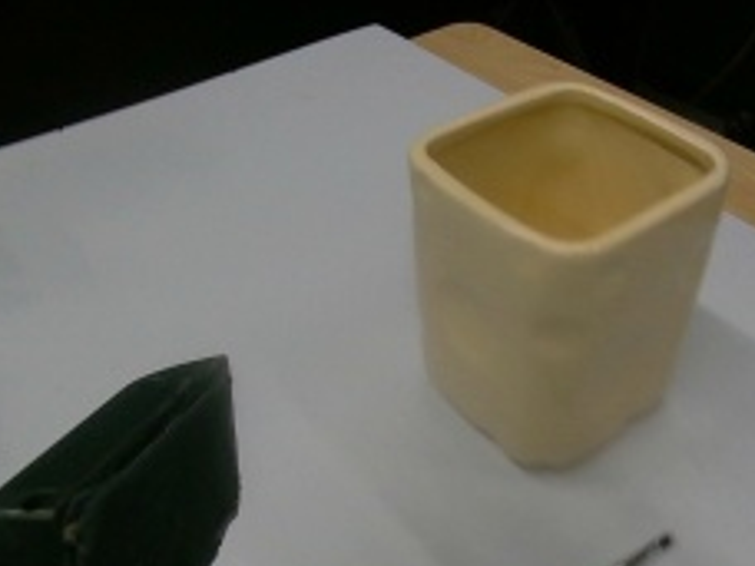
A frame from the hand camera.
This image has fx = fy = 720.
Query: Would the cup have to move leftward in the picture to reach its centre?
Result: yes
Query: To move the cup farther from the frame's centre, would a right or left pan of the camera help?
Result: left
